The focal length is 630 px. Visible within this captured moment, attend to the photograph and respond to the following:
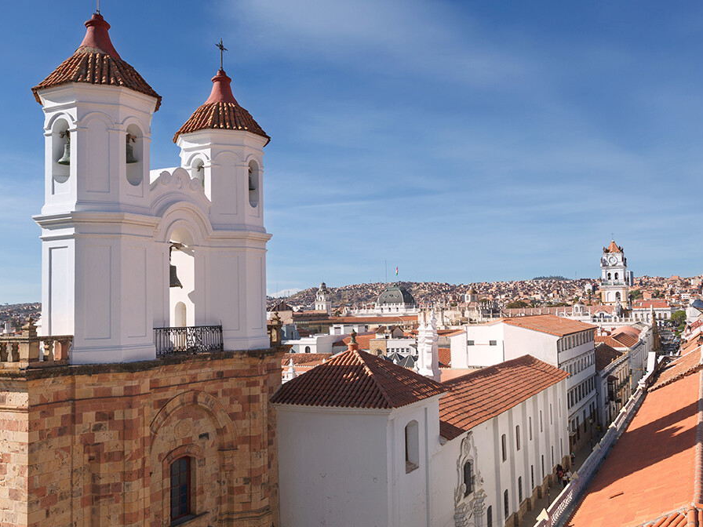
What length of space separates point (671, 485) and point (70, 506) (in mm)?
12177

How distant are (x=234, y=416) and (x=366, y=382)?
3527mm

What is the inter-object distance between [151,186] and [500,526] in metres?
17.3

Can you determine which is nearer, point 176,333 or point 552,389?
point 176,333

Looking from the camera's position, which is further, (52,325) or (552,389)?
(552,389)

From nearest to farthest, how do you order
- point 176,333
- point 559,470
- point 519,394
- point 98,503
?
point 98,503 < point 176,333 < point 519,394 < point 559,470

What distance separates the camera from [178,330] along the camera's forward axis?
15.1 m

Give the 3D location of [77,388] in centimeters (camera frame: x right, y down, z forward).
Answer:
(-530, 243, 1258)

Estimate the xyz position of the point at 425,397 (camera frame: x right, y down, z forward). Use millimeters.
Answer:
(2081, 3743, 17494)

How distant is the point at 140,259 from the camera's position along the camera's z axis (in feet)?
45.5

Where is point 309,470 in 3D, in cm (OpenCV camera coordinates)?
(-111, 554, 1695)

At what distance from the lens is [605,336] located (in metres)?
63.5

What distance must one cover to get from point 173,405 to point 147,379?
1.13 meters

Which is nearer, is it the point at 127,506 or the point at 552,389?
the point at 127,506

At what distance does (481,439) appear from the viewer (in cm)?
2204

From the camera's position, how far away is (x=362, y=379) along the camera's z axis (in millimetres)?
17141

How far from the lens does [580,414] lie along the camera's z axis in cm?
3951

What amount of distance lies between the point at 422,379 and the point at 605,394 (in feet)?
111

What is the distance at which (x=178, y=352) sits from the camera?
15004 mm

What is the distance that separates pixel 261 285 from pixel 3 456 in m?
7.13

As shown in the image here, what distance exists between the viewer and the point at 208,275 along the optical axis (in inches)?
648

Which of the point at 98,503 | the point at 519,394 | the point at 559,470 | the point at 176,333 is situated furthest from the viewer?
the point at 559,470

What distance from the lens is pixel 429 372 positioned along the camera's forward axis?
80.8ft
